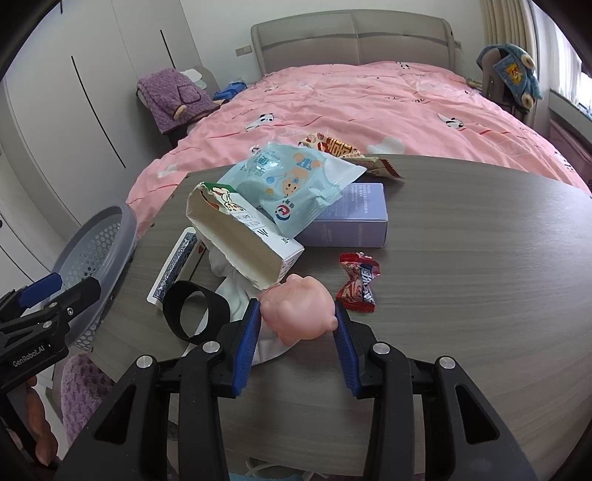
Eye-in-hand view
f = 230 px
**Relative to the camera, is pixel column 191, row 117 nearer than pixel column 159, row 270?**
nope

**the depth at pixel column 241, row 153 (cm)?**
50.3

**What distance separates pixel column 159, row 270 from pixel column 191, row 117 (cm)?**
143.5

